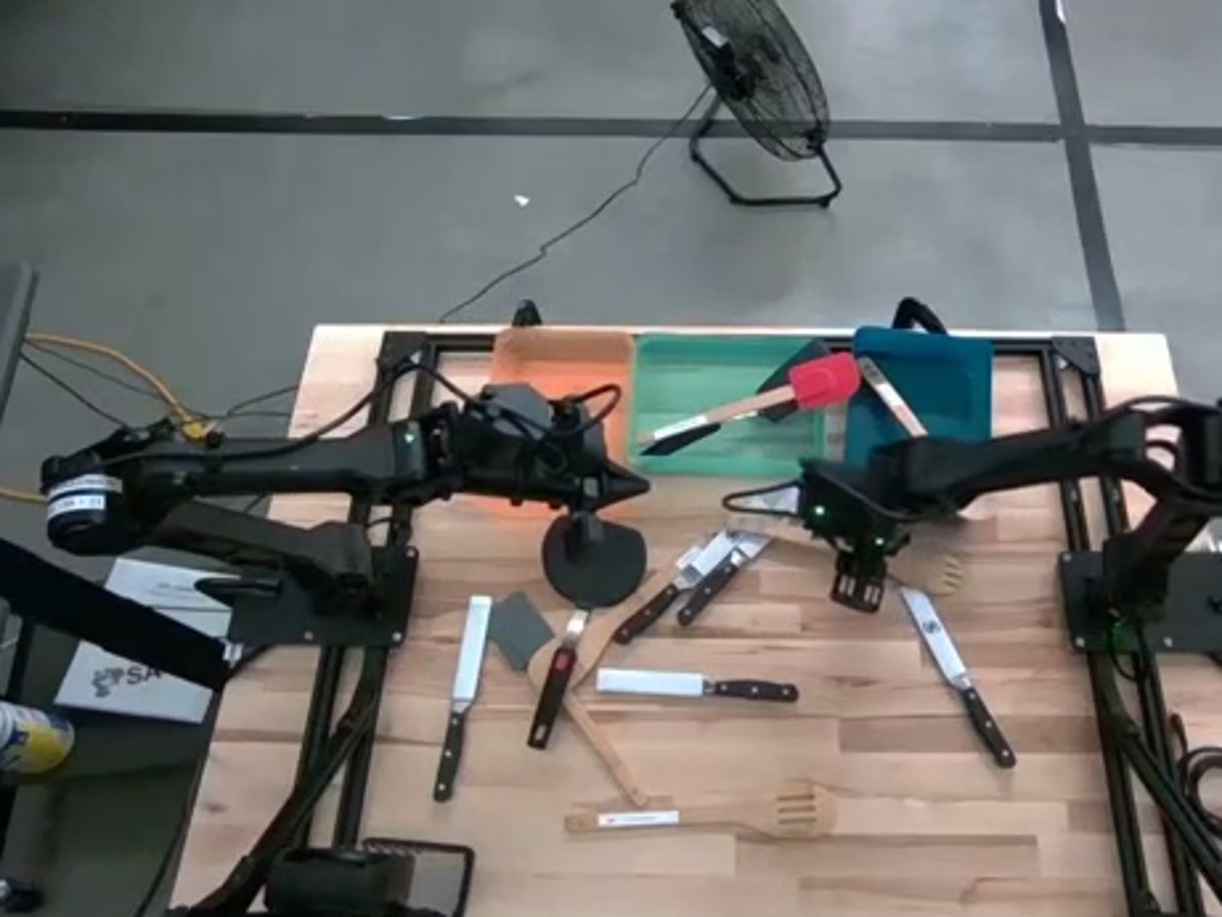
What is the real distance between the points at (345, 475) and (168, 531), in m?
0.165
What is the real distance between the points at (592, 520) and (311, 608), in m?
0.363
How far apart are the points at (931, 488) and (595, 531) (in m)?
0.320
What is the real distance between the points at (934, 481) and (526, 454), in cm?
39.0
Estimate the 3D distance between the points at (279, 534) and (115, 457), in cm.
17.2
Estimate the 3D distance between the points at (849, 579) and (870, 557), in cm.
3.9
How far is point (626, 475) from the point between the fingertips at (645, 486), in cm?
2.9
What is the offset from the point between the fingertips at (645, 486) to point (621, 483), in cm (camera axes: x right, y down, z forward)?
-2.2, -0.3, -3.1
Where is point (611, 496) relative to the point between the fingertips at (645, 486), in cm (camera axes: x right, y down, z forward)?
-3.5, 1.1, -2.1
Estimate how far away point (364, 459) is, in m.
0.744
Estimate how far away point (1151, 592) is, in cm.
89.6
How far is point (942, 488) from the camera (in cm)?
77.4
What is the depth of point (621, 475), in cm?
89.6
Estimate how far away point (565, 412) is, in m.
0.817
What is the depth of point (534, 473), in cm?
81.7
